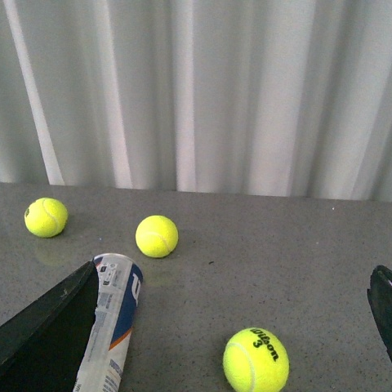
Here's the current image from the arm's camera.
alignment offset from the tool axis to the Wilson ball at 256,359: 1.7 inches right / 8.5 inches down
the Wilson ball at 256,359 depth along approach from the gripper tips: 4.5 inches
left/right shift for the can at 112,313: 4.2 inches left
